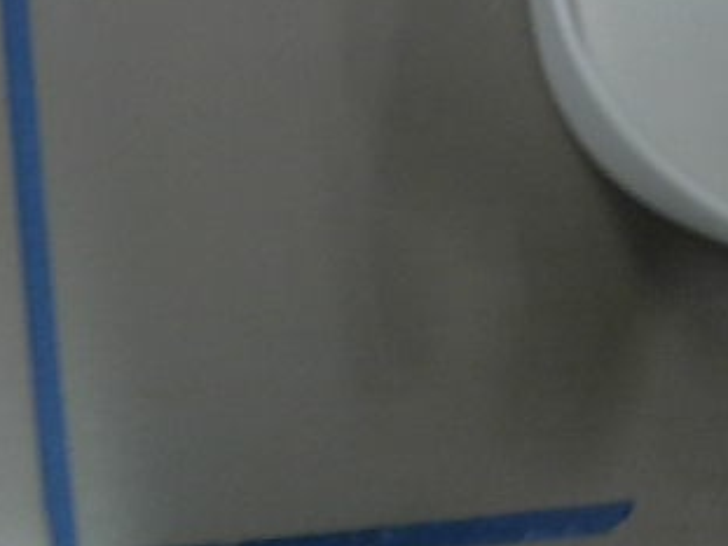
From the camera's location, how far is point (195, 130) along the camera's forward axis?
36.5 centimetres

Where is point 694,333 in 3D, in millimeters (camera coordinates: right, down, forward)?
(109, 20, 371)

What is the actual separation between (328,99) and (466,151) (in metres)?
0.050

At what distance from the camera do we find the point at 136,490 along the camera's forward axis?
1.162 feet

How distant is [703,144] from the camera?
374 mm

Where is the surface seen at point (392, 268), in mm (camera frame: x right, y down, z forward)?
(9, -2, 366)

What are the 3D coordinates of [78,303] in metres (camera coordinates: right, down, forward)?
(-0.095, 0.010, 0.357)

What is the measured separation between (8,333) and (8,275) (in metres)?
0.019

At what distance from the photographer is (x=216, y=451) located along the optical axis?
35.7 cm

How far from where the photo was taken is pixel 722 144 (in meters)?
0.375

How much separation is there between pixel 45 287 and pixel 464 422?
5.74 inches

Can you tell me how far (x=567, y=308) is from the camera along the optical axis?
1.209 feet

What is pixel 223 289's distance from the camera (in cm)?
36.1

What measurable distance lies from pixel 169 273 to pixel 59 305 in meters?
0.038

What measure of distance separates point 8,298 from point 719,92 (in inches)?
9.84

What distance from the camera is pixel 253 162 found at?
0.365m

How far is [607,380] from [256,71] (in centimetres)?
15.7

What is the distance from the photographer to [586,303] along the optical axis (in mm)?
369
